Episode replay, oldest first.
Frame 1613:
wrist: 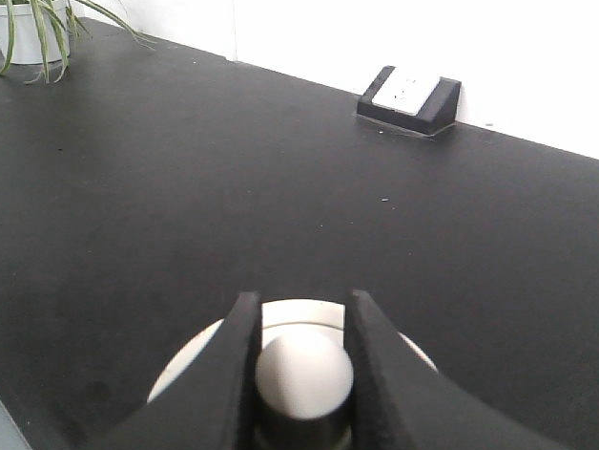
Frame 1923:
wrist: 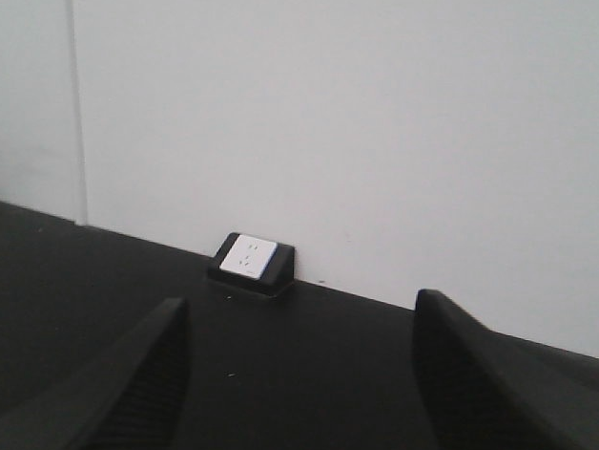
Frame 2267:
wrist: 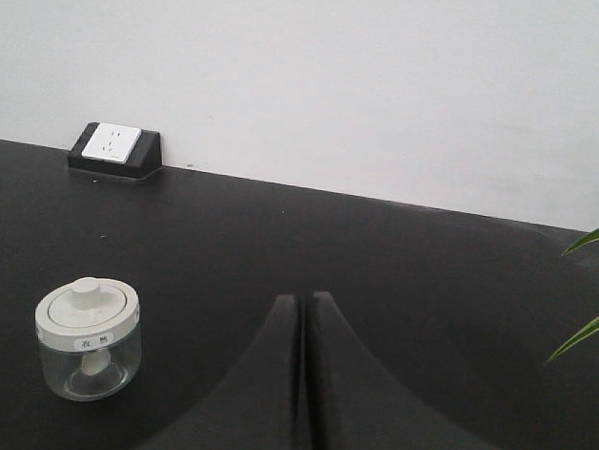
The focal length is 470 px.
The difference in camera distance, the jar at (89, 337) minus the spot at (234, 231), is -13.4 inches.
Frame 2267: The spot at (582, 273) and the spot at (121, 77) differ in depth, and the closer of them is the spot at (582, 273).
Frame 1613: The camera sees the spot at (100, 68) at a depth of 42.1 inches.
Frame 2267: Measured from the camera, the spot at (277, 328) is 3.8 inches away.
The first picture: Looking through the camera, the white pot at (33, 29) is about 40.1 inches away.
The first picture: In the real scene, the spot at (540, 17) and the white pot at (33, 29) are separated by 39.1 inches, point to point.
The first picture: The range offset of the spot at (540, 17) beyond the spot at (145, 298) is 8.3 inches.
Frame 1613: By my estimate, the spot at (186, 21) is 47.3 inches from the camera.
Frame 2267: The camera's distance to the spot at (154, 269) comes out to 24.0 inches.
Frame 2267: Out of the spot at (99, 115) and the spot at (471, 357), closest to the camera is the spot at (471, 357).
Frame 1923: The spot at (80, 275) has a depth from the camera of 35.6 inches.
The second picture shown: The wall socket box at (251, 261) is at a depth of 35.0 inches.
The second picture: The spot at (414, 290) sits 32.7 inches from the camera.
